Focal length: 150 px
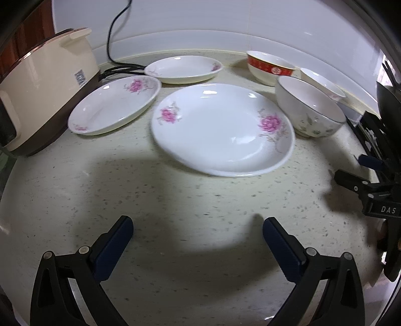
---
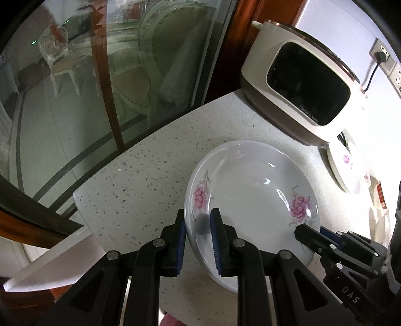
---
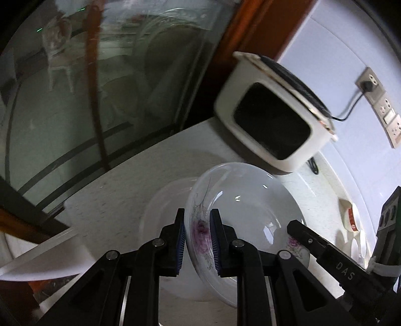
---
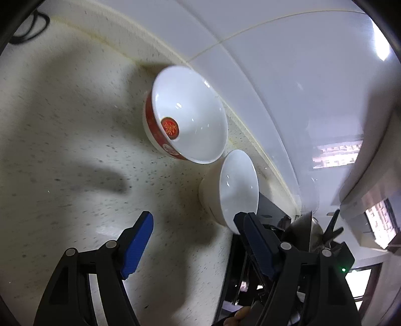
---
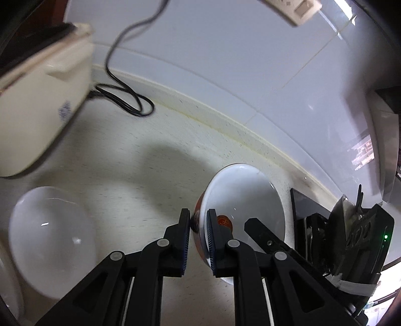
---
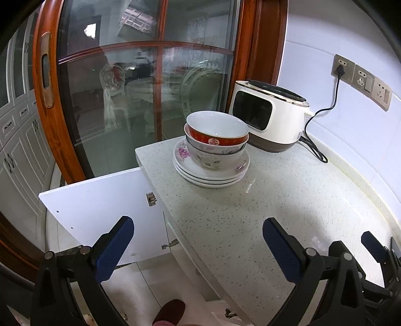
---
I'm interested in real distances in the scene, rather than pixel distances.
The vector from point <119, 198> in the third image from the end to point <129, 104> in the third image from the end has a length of 4.2 inches.
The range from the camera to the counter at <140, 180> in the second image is 6.1 inches.
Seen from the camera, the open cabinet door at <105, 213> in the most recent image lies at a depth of 15.5 inches.
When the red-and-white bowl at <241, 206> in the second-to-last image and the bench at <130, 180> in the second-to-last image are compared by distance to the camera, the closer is the red-and-white bowl.
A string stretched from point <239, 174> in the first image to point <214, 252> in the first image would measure 2.5 inches.
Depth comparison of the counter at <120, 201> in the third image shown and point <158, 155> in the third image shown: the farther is point <158, 155> in the third image shown.
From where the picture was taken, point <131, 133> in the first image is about 6.9 inches away.
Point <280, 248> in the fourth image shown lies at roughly 2.5 inches from the camera.
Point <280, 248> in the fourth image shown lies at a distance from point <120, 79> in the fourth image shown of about 8.5 inches.
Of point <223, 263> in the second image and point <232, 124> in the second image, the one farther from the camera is point <232, 124> in the second image.
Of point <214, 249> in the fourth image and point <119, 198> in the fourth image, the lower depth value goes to point <119, 198> in the fourth image.
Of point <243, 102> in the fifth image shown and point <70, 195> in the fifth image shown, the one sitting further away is point <243, 102> in the fifth image shown.
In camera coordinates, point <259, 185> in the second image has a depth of 6.1 inches.
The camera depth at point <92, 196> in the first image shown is 4.9 inches.
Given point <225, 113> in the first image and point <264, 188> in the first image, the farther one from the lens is point <225, 113> in the first image.
